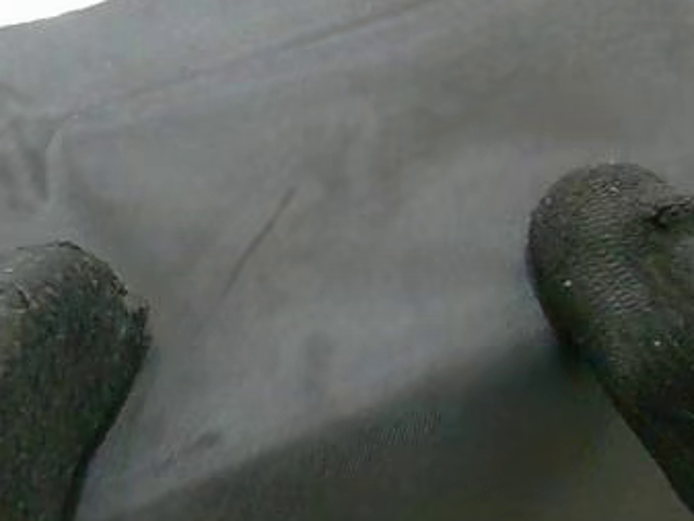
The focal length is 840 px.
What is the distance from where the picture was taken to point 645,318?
3.21 inches

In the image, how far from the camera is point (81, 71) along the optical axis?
14.6 centimetres

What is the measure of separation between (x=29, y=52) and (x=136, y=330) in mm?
75

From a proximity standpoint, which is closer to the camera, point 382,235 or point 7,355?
point 7,355

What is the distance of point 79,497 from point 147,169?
56 mm

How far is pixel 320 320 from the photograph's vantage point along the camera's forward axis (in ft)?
0.365

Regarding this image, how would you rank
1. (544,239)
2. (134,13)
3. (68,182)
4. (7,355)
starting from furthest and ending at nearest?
(134,13) > (68,182) > (544,239) > (7,355)

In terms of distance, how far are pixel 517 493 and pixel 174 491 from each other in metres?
0.047

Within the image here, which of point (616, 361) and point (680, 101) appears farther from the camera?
point (680, 101)

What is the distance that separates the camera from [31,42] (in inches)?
5.99

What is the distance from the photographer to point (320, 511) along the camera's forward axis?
0.101 m

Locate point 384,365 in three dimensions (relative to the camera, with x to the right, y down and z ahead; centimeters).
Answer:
(0.4, 1.3, 10.7)

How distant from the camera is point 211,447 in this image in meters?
0.094

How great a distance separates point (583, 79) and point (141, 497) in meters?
0.102

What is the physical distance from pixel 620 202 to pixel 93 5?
115 mm

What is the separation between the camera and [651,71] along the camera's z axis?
0.150 metres

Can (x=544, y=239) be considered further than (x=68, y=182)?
No

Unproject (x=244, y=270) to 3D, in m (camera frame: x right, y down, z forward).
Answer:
(-0.014, 0.001, 0.116)

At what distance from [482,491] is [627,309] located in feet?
0.126

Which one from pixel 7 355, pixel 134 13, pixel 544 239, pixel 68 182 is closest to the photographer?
pixel 7 355

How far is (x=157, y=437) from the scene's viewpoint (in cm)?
9.5

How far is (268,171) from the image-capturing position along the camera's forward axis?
0.424 ft

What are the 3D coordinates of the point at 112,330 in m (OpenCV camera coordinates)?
(-0.026, 0.008, 0.093)
